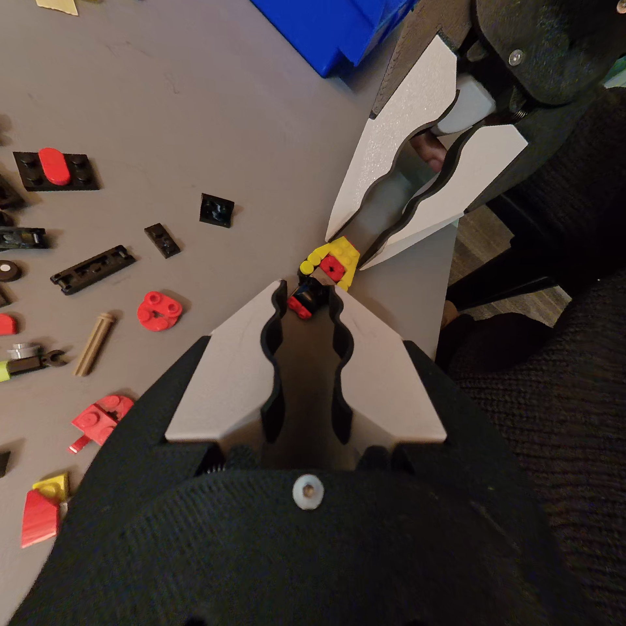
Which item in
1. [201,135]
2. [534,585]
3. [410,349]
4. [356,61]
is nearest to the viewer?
[534,585]

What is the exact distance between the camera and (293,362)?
148mm

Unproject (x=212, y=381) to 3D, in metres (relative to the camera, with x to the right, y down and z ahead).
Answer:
(-0.030, 0.020, 0.078)

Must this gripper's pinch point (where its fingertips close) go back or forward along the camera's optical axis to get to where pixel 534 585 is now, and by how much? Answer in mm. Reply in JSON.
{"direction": "back", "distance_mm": 113}

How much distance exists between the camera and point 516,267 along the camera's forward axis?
326 mm

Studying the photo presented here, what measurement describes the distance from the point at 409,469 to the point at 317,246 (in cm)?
14.2

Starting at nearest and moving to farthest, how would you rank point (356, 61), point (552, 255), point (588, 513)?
point (588, 513) → point (356, 61) → point (552, 255)

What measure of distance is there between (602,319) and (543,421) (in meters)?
0.076

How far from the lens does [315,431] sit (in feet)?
0.473

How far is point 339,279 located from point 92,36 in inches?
7.18

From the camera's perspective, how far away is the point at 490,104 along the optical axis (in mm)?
139

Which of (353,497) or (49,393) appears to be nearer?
(353,497)

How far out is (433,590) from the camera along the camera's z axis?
39 millimetres

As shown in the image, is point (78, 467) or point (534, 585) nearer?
point (534, 585)

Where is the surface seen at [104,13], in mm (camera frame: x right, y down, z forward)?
(-114, -164, 144)

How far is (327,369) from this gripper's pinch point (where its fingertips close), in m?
0.049

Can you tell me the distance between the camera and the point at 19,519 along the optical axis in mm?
87

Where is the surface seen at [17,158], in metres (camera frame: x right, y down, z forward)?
(-0.121, -0.063, 0.107)

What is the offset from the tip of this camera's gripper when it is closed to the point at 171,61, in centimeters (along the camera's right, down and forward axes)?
(-8.4, -13.6, 0.4)

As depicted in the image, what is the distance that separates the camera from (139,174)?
132 mm

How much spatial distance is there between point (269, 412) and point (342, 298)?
0.064 meters

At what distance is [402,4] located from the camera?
21.9 centimetres

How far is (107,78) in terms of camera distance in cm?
13.6

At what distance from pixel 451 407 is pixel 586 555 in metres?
0.117

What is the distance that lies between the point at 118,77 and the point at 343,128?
0.155 m

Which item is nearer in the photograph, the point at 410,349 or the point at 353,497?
the point at 353,497

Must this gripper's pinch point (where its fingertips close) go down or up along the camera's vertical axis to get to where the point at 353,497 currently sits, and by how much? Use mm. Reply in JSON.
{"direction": "down", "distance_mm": 49}
